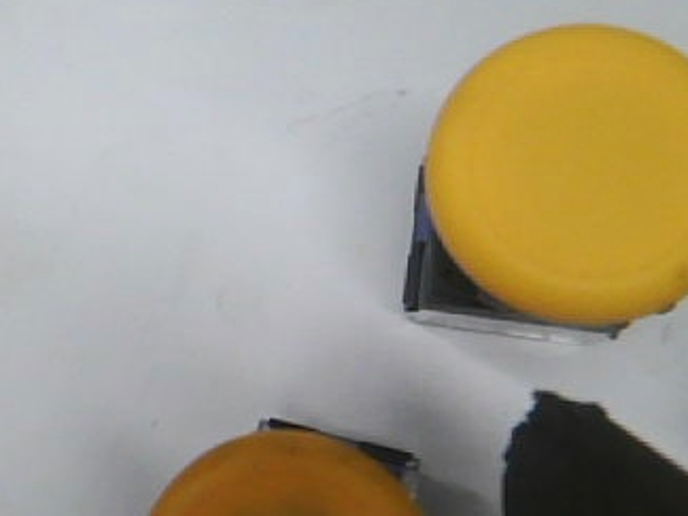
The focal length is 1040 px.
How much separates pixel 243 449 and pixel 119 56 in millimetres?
114

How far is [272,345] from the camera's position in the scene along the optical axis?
0.206 metres

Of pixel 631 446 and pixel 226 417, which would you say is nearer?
pixel 631 446

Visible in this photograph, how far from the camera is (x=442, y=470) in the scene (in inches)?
7.97

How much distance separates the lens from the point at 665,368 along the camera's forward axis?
205 mm

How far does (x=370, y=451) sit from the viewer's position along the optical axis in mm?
188

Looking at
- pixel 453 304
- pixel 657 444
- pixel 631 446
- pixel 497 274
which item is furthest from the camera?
pixel 657 444

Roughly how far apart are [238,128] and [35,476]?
0.081m

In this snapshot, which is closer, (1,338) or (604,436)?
(604,436)

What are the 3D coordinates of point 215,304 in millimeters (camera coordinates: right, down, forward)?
(-26, 9, 208)

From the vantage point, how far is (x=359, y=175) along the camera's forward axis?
21.2 cm

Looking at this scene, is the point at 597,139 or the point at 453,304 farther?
the point at 453,304

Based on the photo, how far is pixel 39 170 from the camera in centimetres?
21.3

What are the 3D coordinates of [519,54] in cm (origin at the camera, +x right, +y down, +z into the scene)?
(2.2, -2.6, 13.8)

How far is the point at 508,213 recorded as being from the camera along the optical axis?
0.133 m

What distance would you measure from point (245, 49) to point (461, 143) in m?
0.094

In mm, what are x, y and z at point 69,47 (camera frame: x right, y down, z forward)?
(-59, -45, 218)

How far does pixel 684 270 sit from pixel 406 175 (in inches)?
3.40

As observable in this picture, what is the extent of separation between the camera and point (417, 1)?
218 mm

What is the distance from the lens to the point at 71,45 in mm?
218

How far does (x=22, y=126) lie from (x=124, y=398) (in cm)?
6.2

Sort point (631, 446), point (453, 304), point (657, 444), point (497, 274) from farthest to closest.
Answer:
point (657, 444) → point (453, 304) → point (497, 274) → point (631, 446)

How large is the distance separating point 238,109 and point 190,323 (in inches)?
1.80
